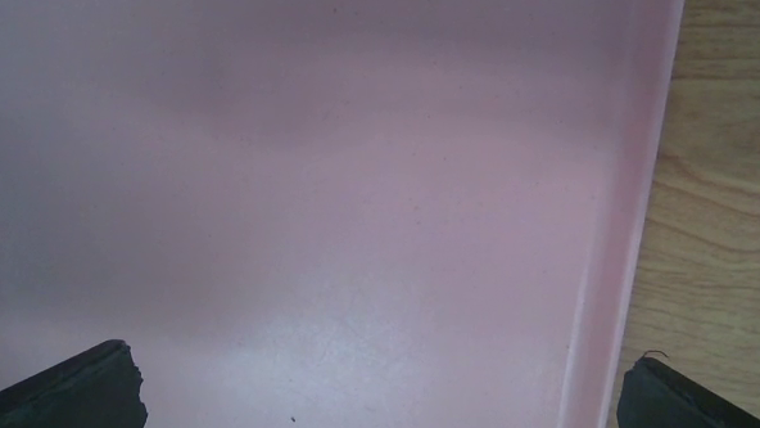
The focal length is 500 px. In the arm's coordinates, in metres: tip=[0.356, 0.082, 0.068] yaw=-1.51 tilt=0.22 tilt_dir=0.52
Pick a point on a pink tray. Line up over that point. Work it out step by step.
Pink tray: at (319, 147)
Going straight down, the gripper lands at: (403, 267)
Offset right in the picture ≈ -0.024 m
Offset up in the picture ≈ 0.036 m
Picture right, in the arm's axes = (cos(yaw), sin(yaw)) = (cos(-1.51), sin(-1.51)) = (0.061, -0.998)
Picture up, in the arm's axes = (-sin(yaw), cos(yaw)) = (0.998, 0.061)
Move = offset right · picture right + offset up · picture up = -0.024 · (0.061, -0.998) + 0.036 · (0.998, 0.061) = (0.034, 0.026) m
Target = tip + move = (0.356, 0.082) + (0.034, 0.026) = (0.390, 0.108) m
Length of the move = √(0.034² + 0.026²) = 0.043 m
Lined up before the move (within 0.02 m)? 0.043 ≥ 0.02, so no
